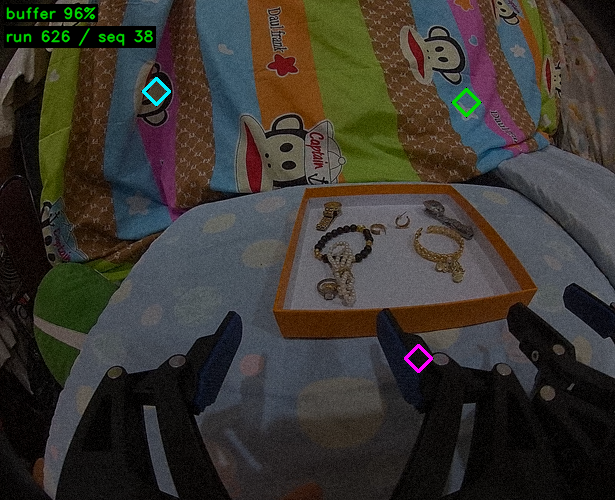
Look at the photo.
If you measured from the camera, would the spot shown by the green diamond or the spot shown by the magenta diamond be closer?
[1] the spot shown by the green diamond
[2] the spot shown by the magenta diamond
2

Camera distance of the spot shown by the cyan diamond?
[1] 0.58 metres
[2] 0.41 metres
2

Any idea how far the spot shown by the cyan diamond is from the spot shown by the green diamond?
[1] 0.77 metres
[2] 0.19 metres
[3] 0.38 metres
1

